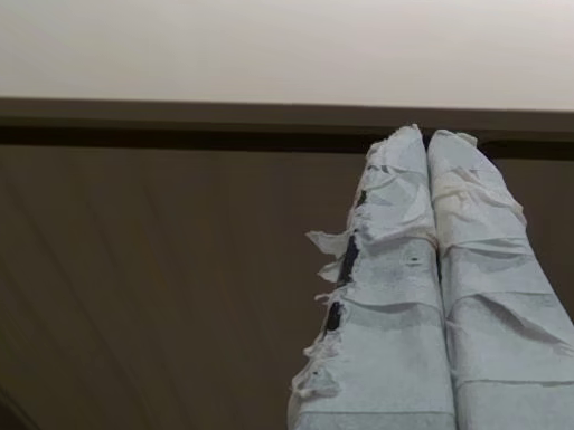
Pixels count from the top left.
Looking through the camera, the cabinet at (150, 293) is about 22.3 in away.
From where the picture was taken, the point at (16, 203) is about 19.6 in away.
The camera depth at the point at (220, 149) is 17.1 in.
From the viewpoint of this photo, the point at (148, 6) is 18.6 in away.
The segment joining the point at (547, 240) and the cabinet at (150, 293) has a length of 11.6 in.
The distance between the lens and the point at (44, 335) is 25.2 in.
The point at (547, 240) is at a depth of 18.3 in.
